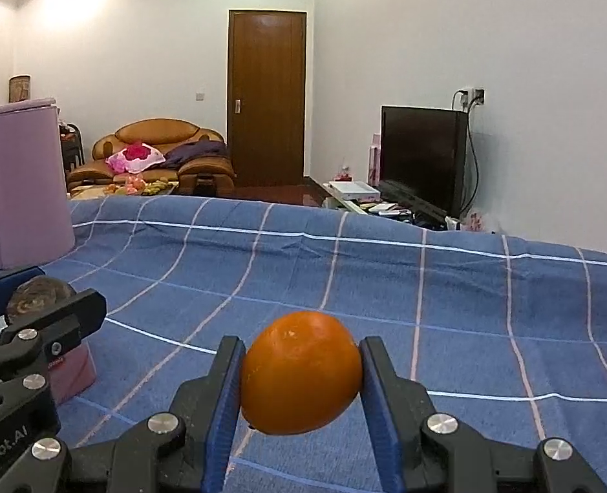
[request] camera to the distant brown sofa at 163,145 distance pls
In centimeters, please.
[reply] ~366.8 cm
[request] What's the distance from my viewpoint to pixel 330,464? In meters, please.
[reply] ~0.194 m
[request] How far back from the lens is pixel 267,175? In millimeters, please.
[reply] ~4443 mm
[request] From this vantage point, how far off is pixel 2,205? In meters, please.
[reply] ~0.393 m
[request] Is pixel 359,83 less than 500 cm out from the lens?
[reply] yes
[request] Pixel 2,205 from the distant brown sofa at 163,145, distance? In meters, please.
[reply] ~3.554 m
